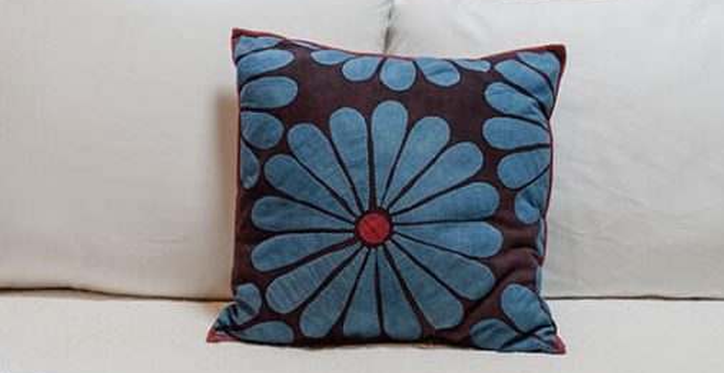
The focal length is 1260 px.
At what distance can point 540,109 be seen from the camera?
1490 mm

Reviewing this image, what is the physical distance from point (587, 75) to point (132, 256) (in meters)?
0.62

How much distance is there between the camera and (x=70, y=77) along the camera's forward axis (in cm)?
155

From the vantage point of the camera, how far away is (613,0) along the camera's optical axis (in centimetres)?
171

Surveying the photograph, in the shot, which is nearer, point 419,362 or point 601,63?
point 419,362

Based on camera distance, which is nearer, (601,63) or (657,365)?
(657,365)

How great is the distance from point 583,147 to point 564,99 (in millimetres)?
67

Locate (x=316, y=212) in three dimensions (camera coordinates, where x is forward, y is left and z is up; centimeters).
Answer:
(142, 5, -3)

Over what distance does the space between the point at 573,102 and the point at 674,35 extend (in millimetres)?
165

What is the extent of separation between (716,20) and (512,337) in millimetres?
540

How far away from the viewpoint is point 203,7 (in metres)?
1.60

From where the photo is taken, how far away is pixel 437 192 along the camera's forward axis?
142 cm

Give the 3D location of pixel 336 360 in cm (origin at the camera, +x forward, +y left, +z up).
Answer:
(137, 3, -19)

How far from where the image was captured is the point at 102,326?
1.47m

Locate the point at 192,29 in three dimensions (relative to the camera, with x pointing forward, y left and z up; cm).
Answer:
(158, 21, 20)

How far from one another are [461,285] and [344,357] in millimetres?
151

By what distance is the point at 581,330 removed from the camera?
1.48 m

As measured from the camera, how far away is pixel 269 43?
1.51m

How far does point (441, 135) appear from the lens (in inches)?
56.6

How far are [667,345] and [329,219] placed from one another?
40cm
